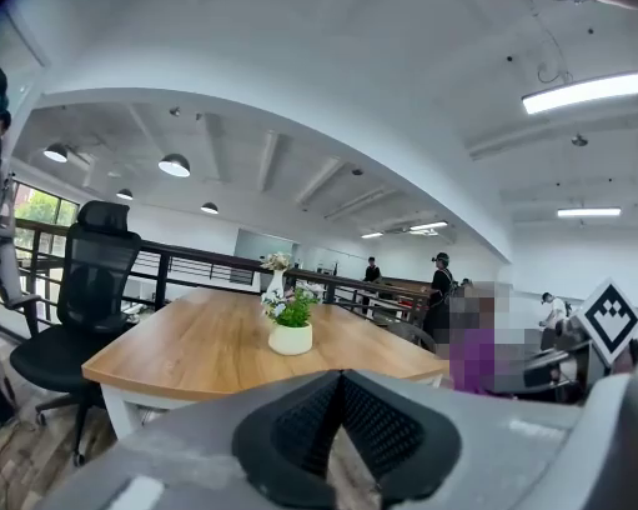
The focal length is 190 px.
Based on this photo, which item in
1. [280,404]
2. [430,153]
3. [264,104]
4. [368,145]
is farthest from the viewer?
[430,153]

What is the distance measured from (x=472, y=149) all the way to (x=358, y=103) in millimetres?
2047

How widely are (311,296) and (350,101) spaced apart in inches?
79.77

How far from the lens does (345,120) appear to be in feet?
5.17

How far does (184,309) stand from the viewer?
627 millimetres

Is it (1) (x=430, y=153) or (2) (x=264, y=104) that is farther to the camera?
(1) (x=430, y=153)

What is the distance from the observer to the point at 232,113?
1.32 meters

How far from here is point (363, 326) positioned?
891mm

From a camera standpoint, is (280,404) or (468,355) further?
(468,355)

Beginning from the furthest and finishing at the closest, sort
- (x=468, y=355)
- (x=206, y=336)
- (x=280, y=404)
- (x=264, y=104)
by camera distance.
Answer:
(x=264, y=104) → (x=206, y=336) → (x=468, y=355) → (x=280, y=404)

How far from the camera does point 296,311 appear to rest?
0.49 metres

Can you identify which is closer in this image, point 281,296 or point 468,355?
point 468,355

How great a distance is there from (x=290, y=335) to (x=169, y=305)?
1.762 ft

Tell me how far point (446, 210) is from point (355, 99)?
5.663 feet

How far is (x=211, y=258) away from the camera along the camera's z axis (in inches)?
47.17

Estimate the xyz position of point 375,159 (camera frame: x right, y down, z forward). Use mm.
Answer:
(520, -921, 1663)

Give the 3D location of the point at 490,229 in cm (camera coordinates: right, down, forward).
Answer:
(302.5, -52.7, 260.9)

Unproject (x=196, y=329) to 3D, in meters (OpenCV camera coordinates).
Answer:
(-0.369, 0.214, 0.487)

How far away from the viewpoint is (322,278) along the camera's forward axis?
56.59 inches

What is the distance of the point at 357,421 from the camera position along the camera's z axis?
0.08m

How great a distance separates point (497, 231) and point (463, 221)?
144.9 cm

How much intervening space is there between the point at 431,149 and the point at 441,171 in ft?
1.06

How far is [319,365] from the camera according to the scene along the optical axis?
435 mm
